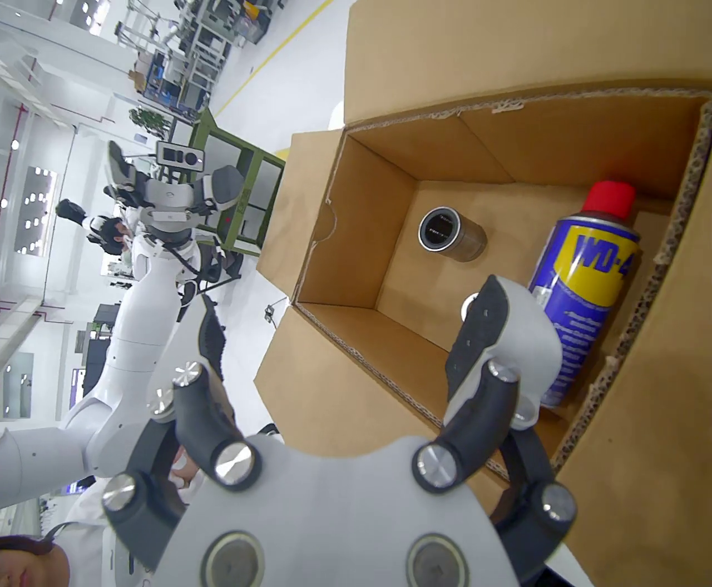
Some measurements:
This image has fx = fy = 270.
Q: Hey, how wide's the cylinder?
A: Approx. 0.047 m.
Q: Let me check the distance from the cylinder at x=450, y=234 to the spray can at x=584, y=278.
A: Approx. 0.125 m.
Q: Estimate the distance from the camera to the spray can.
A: Approx. 0.193 m.
